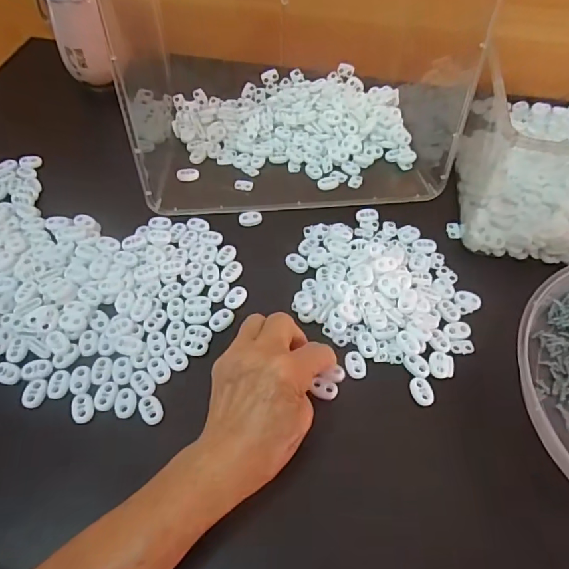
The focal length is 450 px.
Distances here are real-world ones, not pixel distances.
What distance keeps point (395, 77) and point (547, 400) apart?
0.38 meters

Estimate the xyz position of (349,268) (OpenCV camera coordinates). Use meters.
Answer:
(0.058, -0.014, 0.402)

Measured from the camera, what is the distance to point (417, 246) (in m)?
0.43

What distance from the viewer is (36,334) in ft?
1.19

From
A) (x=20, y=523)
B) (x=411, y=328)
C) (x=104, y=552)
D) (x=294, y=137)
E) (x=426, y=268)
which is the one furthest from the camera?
(x=294, y=137)

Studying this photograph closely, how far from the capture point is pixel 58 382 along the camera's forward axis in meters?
0.35

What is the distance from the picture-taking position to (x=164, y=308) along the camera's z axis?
0.38 metres

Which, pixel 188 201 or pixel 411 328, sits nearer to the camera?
pixel 411 328

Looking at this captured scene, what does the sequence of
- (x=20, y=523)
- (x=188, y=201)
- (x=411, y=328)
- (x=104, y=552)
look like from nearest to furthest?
1. (x=104, y=552)
2. (x=20, y=523)
3. (x=411, y=328)
4. (x=188, y=201)

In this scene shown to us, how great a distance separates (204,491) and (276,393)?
0.221 ft

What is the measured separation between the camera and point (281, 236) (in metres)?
0.43

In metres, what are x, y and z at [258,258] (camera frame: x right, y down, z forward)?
(-0.024, -0.024, 0.418)

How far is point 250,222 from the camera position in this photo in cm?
44.3

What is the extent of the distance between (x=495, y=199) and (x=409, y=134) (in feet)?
0.41

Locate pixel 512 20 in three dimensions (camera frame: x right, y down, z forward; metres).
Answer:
(0.274, -0.316, 0.539)

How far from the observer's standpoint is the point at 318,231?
1.426ft

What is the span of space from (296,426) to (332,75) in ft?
1.31

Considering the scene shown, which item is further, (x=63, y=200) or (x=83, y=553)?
(x=63, y=200)

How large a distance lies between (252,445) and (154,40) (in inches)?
16.78

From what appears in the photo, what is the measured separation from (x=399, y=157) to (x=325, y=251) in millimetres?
157

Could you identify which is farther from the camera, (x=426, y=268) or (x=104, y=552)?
(x=426, y=268)

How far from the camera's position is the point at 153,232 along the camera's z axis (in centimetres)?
42.7

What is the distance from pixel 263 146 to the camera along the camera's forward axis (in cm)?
49.7
